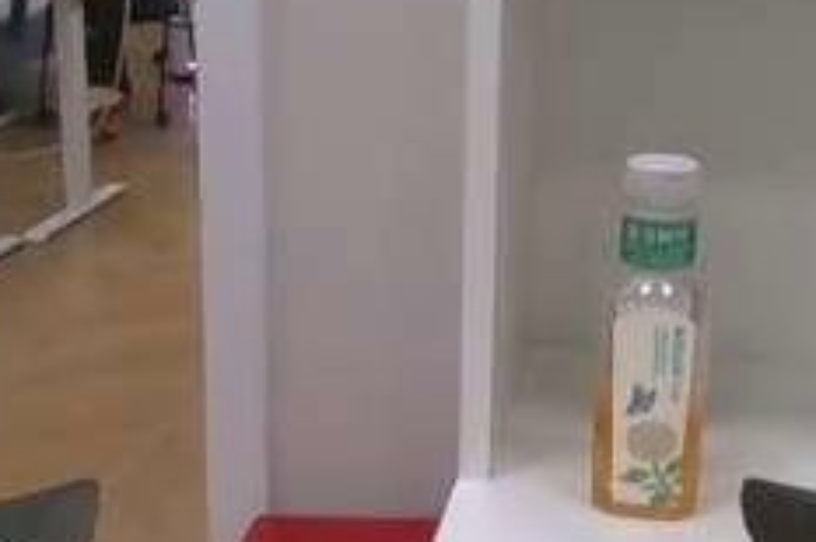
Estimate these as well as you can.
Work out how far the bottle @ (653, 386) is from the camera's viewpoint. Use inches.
29.9 in
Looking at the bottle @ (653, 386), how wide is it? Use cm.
5.1 cm
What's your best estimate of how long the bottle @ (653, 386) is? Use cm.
20.7 cm
